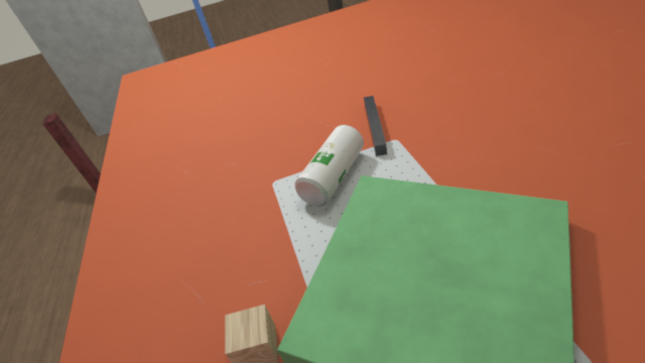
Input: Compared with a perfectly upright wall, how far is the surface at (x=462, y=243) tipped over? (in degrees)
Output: Approx. 90 deg.
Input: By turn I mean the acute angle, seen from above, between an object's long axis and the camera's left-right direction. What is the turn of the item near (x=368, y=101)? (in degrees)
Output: Approx. 88 deg.
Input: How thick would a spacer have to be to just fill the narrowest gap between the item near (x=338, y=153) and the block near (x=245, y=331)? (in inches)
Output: Approx. 7 inches.
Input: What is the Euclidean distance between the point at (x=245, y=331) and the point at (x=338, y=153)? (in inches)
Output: Approx. 11 inches.
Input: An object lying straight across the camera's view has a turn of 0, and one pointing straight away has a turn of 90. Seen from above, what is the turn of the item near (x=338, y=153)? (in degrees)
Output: Approx. 63 deg.
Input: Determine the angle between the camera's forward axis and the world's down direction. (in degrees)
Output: Approx. 50 deg.
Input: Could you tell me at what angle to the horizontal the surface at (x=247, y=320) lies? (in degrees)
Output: Approx. 0 deg.
